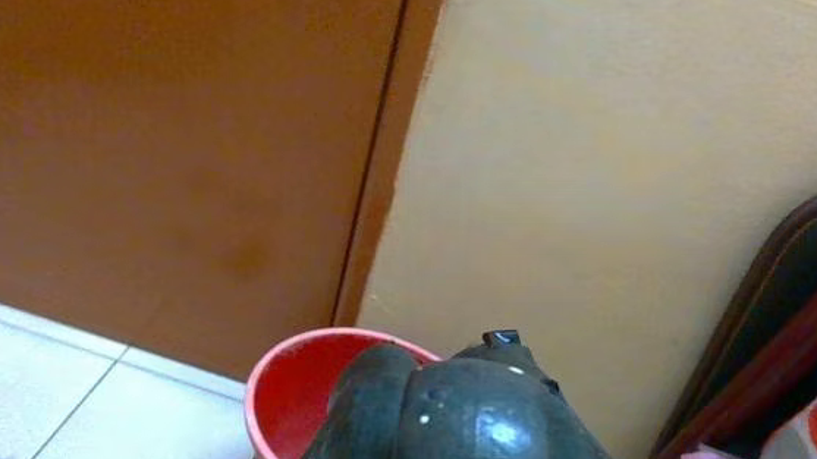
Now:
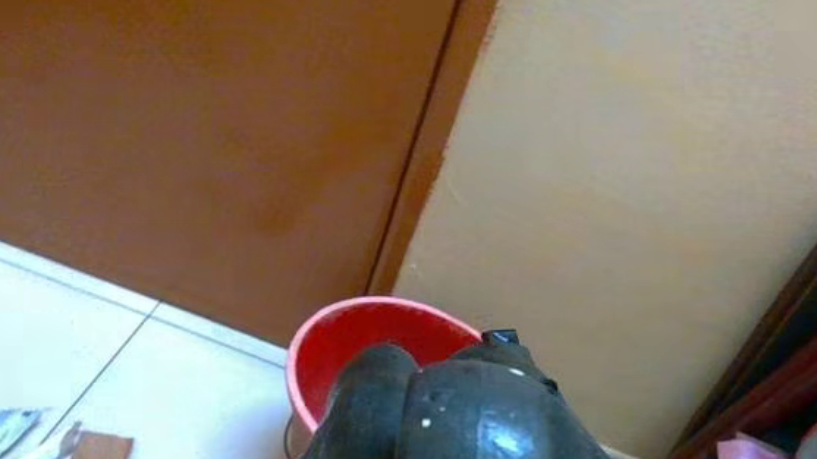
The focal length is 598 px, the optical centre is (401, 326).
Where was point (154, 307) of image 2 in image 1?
[123, 351]
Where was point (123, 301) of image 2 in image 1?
[91, 346]
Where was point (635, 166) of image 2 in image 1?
[579, 187]
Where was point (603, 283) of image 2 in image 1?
[561, 304]
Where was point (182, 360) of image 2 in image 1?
[150, 402]
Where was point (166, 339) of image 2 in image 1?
[136, 383]
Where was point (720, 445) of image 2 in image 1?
[684, 458]
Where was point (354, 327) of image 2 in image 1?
[316, 359]
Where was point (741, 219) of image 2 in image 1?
[685, 233]
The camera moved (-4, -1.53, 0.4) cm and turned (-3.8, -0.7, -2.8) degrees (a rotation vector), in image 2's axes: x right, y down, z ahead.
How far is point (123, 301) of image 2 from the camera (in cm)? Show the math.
Match in image 1: (91, 346)
Lens distortion: small
Corrected for the turn = (91, 346) rotated by (3.8, 0.7, 2.8) degrees = (100, 291)
Disparity in x = 100 − 123 = -23 px
Pixels from centre = 100 − 401 = -301 px
Depth = (focal length × move right − pixels from centre × move ahead) ÷ disparity = (598 × (-4) − (-301) × 0.4) ÷ (-23) = (-2392 − (-120.4)) ÷ (-23) = -2271.6 ÷ (-23) = 98.8 cm
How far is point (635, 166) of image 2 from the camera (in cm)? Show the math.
Match in image 1: (579, 187)
Lens distortion: small
Corrected for the turn = (579, 187) rotated by (3.8, 0.7, 2.8) degrees = (598, 153)
Disparity in x = 598 − 635 = -37 px
Pixels from centre = 598 − 401 = 197 px
Depth = (focal length × move right − pixels from centre × move ahead) ÷ disparity = (598 × (-4) − 197 × 0.4) ÷ (-37) = (-2392 − 78.8) ÷ (-37) = -2470.8 ÷ (-37) = 66.8 cm
